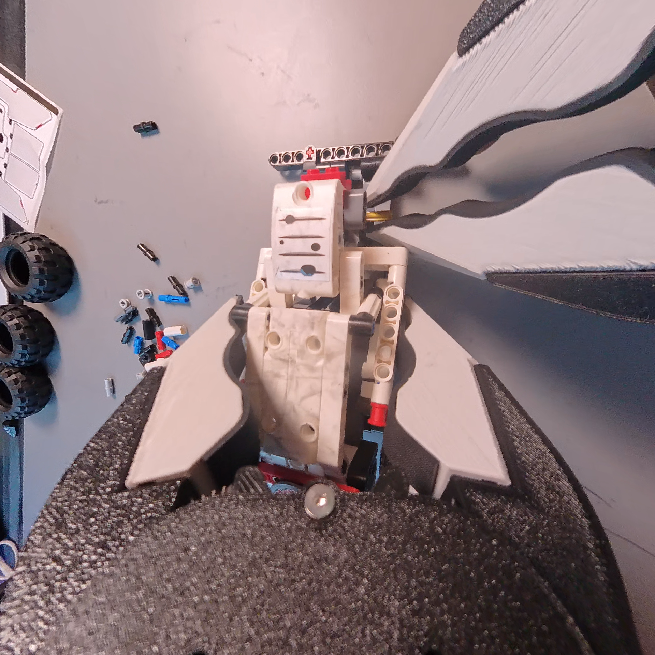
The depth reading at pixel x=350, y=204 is 11.1 centimeters.
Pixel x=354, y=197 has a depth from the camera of 11.1 centimeters.
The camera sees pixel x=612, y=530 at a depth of 15.7 centimeters.
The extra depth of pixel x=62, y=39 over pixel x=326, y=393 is 9.8 centimeters.
